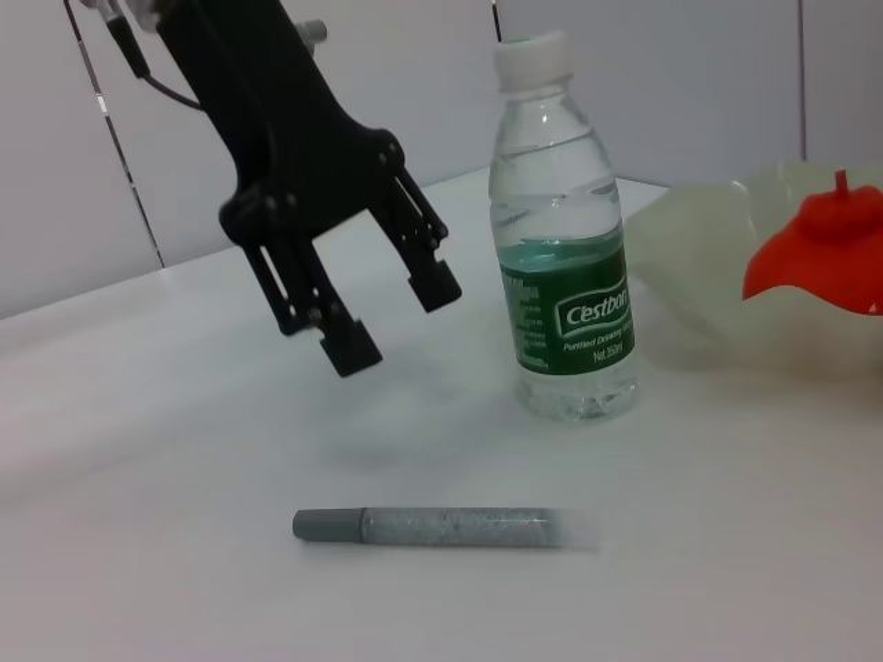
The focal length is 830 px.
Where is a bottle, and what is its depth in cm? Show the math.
Position in the image: (556, 214)
Endpoints: (536, 38), (578, 419)
Apparent size = sqrt((578 - 536)**2 + (419 - 38)**2) = 383 px
Physical size ~ 18.0 cm
Depth = focal length * physical size / apparent size = 830 * 18.0 / 383 = 39.0 cm
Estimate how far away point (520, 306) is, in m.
0.396
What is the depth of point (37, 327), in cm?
73.0
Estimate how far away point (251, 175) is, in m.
0.345
